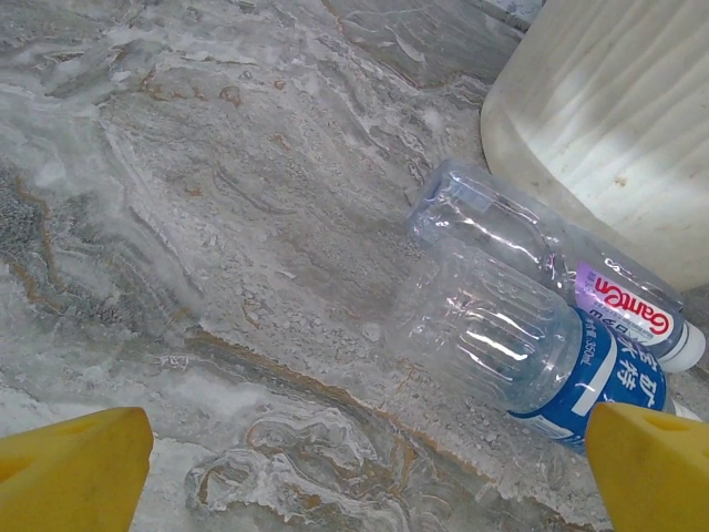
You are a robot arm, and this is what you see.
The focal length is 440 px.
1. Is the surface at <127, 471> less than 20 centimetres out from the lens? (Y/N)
Y
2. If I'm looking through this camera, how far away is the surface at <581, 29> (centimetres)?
roughly 21.6 centimetres
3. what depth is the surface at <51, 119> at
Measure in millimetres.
roughly 222 millimetres
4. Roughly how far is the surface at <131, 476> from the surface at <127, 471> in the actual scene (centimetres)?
roughly 0.2 centimetres
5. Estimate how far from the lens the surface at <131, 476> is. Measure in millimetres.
roughly 87 millimetres
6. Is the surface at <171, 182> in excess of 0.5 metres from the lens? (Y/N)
N
